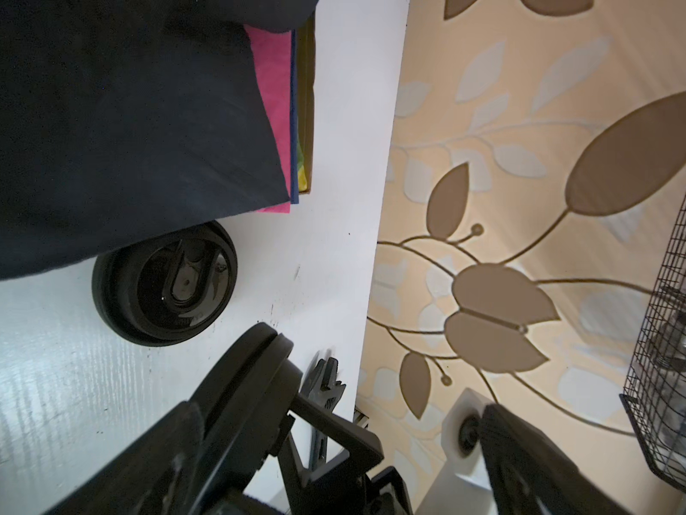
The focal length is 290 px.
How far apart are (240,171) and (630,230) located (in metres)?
0.421

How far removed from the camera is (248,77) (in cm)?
15.2

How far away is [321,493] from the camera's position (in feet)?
0.564

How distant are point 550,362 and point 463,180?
0.261 meters

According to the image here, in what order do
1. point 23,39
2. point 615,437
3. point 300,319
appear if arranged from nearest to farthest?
point 23,39 < point 300,319 < point 615,437

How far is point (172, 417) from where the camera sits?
83 millimetres

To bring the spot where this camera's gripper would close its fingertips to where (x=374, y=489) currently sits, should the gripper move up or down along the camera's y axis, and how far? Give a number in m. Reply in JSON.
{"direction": "down", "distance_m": 0.085}

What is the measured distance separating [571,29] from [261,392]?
48.2cm

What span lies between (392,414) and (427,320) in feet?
0.621

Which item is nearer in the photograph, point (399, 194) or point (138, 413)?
point (138, 413)

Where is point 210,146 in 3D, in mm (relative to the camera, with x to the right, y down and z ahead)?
(-64, -50, 138)

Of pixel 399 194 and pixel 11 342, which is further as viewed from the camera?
pixel 399 194

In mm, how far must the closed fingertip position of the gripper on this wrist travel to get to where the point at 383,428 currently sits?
529

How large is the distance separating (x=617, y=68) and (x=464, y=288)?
0.295 m

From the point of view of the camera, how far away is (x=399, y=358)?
51.4cm

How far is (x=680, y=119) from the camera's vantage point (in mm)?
297

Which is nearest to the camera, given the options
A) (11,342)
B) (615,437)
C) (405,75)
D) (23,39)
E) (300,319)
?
(23,39)

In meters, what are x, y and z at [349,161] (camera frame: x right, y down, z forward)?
(0.007, -0.105, 0.336)

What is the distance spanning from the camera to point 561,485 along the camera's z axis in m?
0.062

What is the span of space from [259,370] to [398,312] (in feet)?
1.338

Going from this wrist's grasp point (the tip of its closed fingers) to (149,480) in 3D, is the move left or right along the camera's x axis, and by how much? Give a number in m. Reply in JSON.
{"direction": "left", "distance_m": 0.047}

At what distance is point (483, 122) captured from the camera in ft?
1.313

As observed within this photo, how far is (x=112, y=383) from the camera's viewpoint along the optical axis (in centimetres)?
17.9

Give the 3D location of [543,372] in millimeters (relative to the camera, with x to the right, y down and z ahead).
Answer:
(274, 147, 391)

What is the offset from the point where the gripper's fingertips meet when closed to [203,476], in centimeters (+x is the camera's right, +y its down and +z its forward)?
(-4.7, 1.8, 0.3)

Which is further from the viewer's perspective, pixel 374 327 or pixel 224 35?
pixel 374 327

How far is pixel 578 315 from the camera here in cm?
36.3
